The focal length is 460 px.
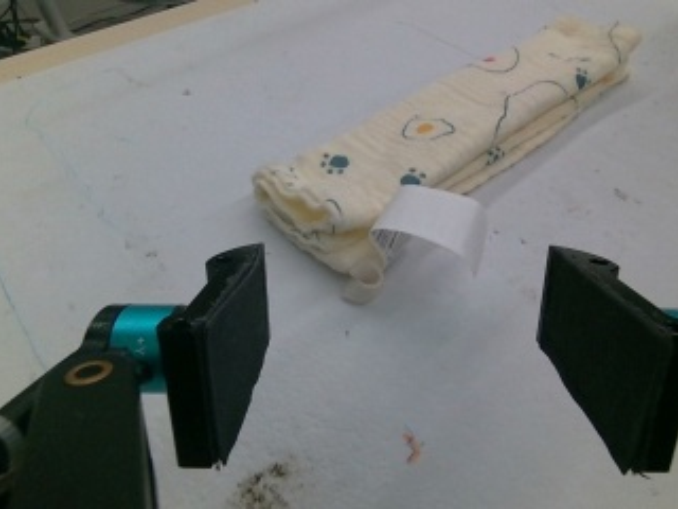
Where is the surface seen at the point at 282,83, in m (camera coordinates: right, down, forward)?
(-0.040, -0.122, 0.330)

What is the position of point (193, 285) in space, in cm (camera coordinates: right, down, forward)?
(-6.8, 1.4, 21.8)

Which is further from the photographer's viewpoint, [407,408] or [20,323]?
[20,323]

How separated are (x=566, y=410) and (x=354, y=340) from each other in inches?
3.52

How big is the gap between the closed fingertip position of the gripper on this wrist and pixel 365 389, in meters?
0.086

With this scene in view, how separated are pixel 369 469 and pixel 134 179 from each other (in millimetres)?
202

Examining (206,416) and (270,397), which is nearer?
(206,416)

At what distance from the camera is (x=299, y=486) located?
0.163 meters

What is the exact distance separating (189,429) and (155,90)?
1.004 ft

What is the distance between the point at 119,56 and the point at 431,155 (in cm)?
26.4

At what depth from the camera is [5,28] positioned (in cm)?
146.0

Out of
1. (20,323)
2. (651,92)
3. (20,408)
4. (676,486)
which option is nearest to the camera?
(20,408)

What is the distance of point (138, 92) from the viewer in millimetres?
324

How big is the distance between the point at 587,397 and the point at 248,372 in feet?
0.211

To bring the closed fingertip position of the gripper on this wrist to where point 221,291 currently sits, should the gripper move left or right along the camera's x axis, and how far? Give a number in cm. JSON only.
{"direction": "left", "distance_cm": 3.6}

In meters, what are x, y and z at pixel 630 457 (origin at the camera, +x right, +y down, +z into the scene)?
(0.047, 0.033, 0.072)

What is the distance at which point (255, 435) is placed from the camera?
174mm

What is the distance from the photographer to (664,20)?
0.397 m

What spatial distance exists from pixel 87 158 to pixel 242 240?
12.0 cm

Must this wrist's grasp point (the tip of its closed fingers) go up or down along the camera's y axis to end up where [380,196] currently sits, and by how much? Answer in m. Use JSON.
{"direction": "up", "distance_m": 0.035}

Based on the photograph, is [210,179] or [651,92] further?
[651,92]

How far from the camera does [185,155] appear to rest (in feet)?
0.915

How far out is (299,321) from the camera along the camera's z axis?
0.205m

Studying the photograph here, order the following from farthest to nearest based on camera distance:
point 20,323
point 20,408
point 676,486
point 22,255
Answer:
1. point 22,255
2. point 20,323
3. point 676,486
4. point 20,408

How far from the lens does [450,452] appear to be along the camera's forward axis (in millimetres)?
169

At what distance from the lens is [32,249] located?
234 millimetres

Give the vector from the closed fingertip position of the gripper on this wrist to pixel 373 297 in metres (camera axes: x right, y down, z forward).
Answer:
(0.001, 0.012, 0.097)
